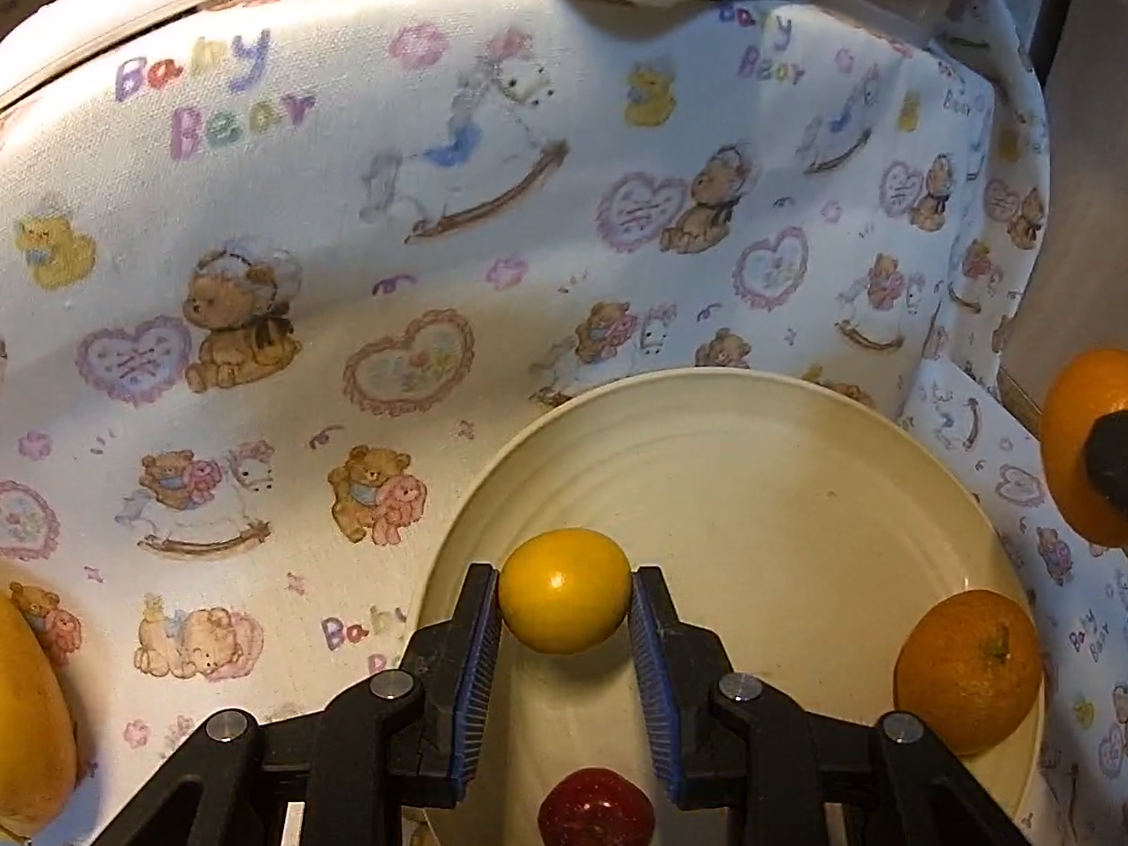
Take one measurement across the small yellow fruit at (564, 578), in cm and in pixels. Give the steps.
Physical size: about 2.7 cm
Edges: (564, 529), (564, 654)
Apparent size = 654 - 529 = 125 px
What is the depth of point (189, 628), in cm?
13.8
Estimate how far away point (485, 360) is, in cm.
15.3
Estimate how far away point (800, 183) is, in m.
0.160
